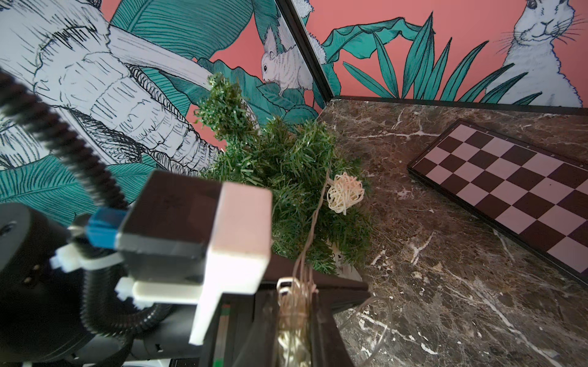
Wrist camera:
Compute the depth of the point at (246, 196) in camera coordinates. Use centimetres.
7.8 cm.

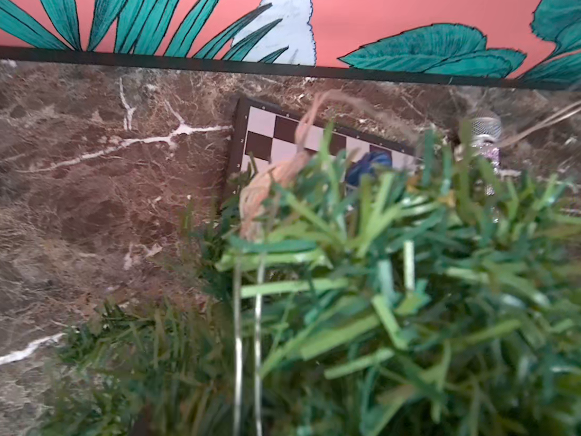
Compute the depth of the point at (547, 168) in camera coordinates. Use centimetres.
65.9 cm.

